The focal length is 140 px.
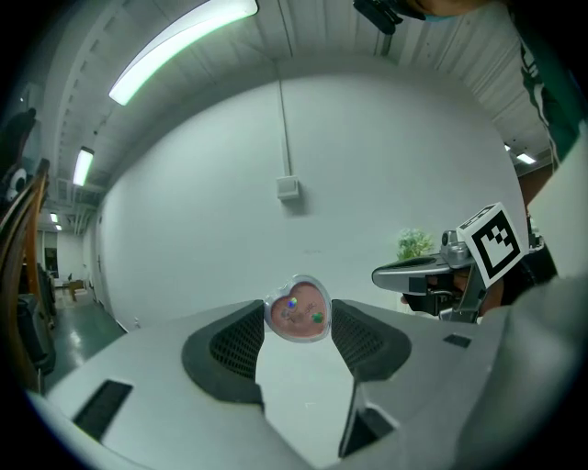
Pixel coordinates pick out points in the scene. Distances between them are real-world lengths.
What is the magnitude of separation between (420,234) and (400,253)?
9.6 cm

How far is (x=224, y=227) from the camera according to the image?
0.622 metres

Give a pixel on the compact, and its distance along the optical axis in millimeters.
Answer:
(298,309), 98 millimeters

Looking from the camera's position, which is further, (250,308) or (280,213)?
(280,213)

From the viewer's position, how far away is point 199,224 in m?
0.652

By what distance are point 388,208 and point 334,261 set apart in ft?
1.014

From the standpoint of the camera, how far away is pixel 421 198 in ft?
1.562

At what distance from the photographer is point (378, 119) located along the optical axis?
0.523 meters

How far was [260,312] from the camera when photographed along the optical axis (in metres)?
0.085

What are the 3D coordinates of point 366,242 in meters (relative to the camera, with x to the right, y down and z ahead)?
(0.278, 0.036, 0.512)

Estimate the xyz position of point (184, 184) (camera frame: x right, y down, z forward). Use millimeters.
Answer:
(-691, -309, 697)

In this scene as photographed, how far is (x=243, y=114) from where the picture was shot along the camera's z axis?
0.656 meters

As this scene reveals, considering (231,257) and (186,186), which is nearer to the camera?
(231,257)

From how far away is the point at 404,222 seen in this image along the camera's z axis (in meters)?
0.487

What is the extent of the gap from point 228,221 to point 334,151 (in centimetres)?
58.6

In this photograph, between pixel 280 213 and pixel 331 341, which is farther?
pixel 280 213

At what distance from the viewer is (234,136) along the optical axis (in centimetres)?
65.1

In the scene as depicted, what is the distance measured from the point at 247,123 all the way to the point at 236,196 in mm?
454
